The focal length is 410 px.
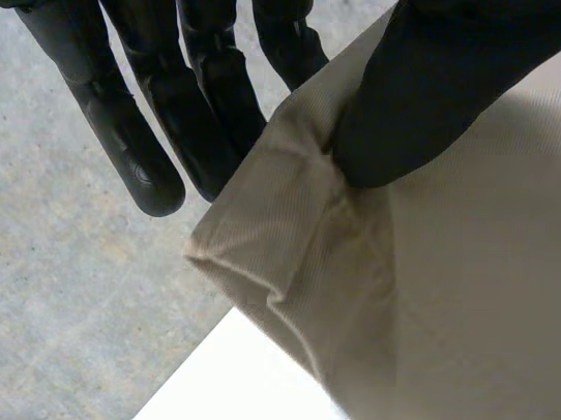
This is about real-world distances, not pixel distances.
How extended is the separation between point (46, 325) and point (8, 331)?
0.156 feet

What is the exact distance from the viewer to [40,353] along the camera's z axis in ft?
1.761

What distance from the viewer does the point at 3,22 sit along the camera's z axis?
451 millimetres

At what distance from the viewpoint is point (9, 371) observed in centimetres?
53.2

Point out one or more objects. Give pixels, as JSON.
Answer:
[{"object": "shorts", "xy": [450, 298]}]

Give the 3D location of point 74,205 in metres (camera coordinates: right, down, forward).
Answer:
(-0.268, -0.006, 0.514)

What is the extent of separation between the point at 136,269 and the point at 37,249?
0.128 m

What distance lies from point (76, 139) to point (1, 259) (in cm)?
18.5

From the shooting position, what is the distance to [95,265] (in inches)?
21.12

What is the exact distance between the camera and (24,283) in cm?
52.1

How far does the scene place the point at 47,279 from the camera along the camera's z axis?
20.74 inches

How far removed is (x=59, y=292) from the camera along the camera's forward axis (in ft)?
1.752

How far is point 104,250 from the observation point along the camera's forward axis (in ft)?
1.755

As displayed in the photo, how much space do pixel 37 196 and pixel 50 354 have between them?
0.716 ft

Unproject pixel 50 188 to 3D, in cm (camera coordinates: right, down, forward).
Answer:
(-29.3, -2.7, 50.2)
